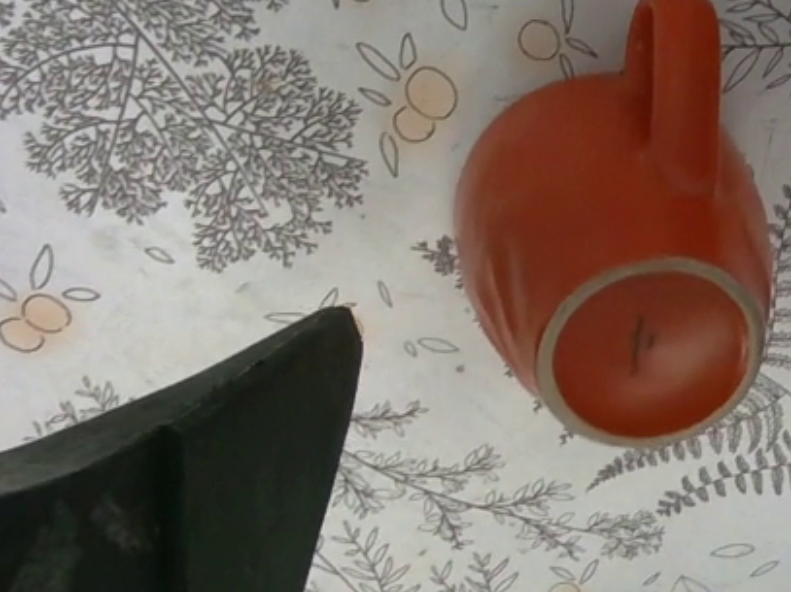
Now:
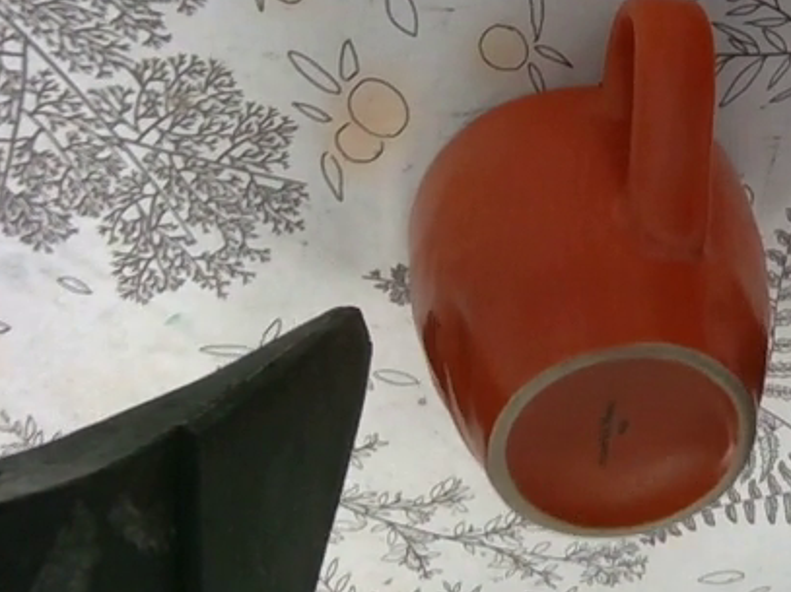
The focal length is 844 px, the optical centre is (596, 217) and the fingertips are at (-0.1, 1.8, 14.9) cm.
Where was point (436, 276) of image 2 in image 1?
[485, 228]
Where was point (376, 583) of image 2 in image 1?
[411, 554]
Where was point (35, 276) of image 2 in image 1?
[126, 246]
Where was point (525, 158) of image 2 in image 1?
[558, 128]
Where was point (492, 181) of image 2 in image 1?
[533, 145]
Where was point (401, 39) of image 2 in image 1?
[453, 33]
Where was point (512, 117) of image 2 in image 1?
[545, 98]
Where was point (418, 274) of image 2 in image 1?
[465, 235]
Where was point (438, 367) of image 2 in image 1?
[487, 306]
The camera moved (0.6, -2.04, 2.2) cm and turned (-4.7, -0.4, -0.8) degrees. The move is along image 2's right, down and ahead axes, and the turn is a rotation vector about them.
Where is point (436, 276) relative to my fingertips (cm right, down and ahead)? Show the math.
In image 1: (485, 228)
Lens distortion: small
Corrected for the turn = (485, 228) rotated by (4.7, 0.4, 0.8) degrees = (491, 157)
Disparity in y = 157 − 276 = -119 px
Pixels from centre = 157 − 217 = -60 px
Depth = (focal length × move down − pixels from centre × move ahead) ÷ disparity = (844 × (-2.04) − (-60) × 2.2) ÷ (-119) = (-1721.76 − (-132)) ÷ (-119) = -1589.76 ÷ (-119) = 13.4 cm
Right of the camera = (x − centre x) × depth ÷ focal length = (436 − 596) × 13.4 ÷ 844 = -2.5 cm
Down from the camera = (y − centre y) × depth ÷ focal length = (276 − 217) × 13.4 ÷ 844 = 0.9 cm
Offset = (right, down, depth) − fingertips = (-2.5, 0.9, 13.4) − (-0.1, 1.8, 14.9) = (-2.4, -0.9, -1.5) cm
Between the fingers? maybe
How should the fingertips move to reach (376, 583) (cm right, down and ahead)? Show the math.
In image 1: (411, 554)
Lens distortion: small
Corrected for the turn = (411, 554) rotated by (4.7, 0.4, 0.8) degrees = (418, 473)
Disparity in y = 473 − 583 = -110 px
Pixels from centre = 473 − 217 = 256 px
Depth = (focal length × move down − pixels from centre × move ahead) ÷ disparity = (844 × (-2.04) − 256 × 2.2) ÷ (-110) = (-1721.76 − 563.2) ÷ (-110) = -2284.96 ÷ (-110) = 20.8 cm
Right of the camera ≈ -5.5 cm
Down from the camera ≈ 9.1 cm
Offset = (right, down, depth) − fingertips = (-5.5, 9.1, 20.8) − (-0.1, 1.8, 14.9) = (-5.4, 7.3, 5.9) cm
Between the fingers? no
